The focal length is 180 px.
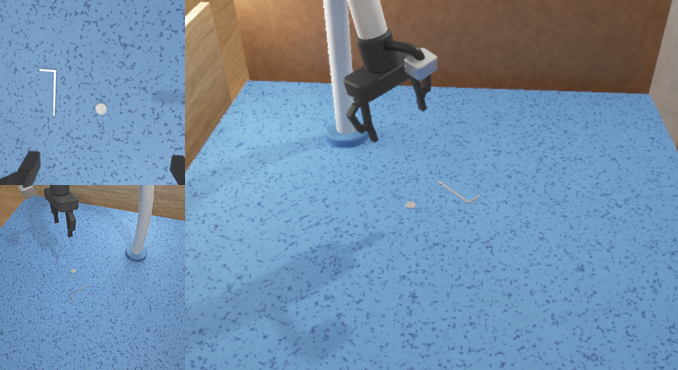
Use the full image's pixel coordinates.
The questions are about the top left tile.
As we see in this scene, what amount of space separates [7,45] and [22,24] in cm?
4.9

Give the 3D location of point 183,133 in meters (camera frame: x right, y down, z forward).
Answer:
(0.150, 0.069, 0.303)

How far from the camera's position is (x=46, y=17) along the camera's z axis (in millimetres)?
315

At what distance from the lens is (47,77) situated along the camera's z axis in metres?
0.332

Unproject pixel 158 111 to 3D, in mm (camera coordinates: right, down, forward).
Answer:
(110, 31, 305)

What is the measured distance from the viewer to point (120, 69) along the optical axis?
0.306 metres

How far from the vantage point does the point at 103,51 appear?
1.004 feet

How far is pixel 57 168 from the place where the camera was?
1.175 feet

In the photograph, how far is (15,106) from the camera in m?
0.354

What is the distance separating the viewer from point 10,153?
1.225 feet

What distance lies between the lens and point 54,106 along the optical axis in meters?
0.335

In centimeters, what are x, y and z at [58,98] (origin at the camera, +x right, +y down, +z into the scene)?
(-6.2, 1.1, 33.4)

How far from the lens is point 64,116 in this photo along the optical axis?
338 mm

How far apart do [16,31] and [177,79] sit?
0.290 meters

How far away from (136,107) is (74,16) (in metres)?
0.186
